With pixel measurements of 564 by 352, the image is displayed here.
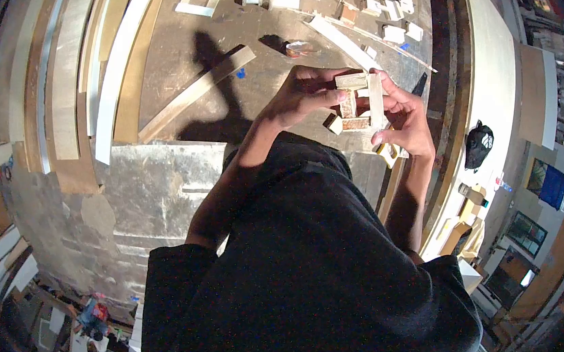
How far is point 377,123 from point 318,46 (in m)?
0.406

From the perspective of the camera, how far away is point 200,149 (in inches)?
48.79

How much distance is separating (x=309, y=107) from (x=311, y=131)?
0.353m

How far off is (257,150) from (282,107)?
0.078 m

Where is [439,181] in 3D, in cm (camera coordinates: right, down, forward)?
(94.9, 4.4, 101.0)

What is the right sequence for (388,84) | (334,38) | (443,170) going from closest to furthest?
1. (388,84)
2. (334,38)
3. (443,170)

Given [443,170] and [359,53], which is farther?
[443,170]

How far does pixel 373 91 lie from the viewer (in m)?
0.234

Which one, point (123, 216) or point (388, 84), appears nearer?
point (388, 84)

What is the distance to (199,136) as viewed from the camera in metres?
0.544

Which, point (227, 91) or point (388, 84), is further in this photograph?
point (227, 91)

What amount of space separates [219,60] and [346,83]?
1.274 feet

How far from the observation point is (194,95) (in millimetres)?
493

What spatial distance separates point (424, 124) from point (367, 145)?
0.417 meters

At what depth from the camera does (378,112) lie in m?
0.241

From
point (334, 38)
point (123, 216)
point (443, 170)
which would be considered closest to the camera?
point (334, 38)

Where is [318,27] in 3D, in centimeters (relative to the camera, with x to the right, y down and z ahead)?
(10.6, -42.7, 48.9)

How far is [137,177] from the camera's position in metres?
1.166

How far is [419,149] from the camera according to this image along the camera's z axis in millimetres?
260

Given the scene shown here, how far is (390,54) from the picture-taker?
0.557 metres

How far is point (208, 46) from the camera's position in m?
0.458

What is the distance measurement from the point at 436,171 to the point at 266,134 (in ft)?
4.062

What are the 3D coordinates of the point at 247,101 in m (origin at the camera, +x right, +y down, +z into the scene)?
(-0.093, -0.199, 0.537)
